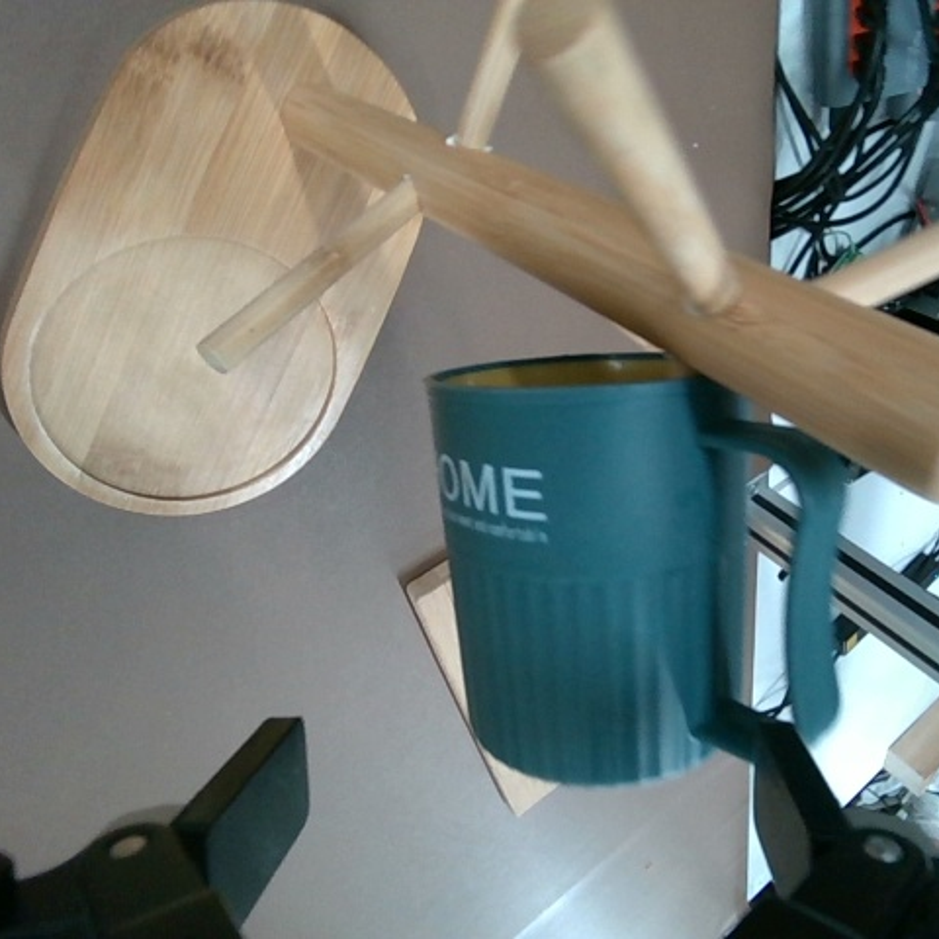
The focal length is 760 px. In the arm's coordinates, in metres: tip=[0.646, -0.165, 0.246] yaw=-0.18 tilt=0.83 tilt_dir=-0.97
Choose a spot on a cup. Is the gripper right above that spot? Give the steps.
Cup: at (583, 566)
Going straight down, the gripper lands at: (197, 360)
Gap right in the image ~ 0.026 m
Gap up in the image ~ 0.033 m (measured parallel to the ground, though from here the point appears below the landing spot)
Image right, in the arm's axes = (cos(yaw), sin(yaw)) = (cos(-0.18), sin(-0.18)) = (0.984, -0.179)
Image up, in the arm's axes = (-sin(yaw), cos(yaw)) = (0.179, 0.984)
Move = gap right * image right + gap up * image up = 0.026 * (0.984, -0.179) + 0.033 * (0.179, 0.984) = (0.031, 0.028) m
Target = tip + move = (0.646, -0.165) + (0.031, 0.028) = (0.677, -0.137) m
Distance to move = sqrt(0.031**2 + 0.028**2) = 0.042 m
Lined up (within 0.02 m)? 0.042 >= 0.02, so no
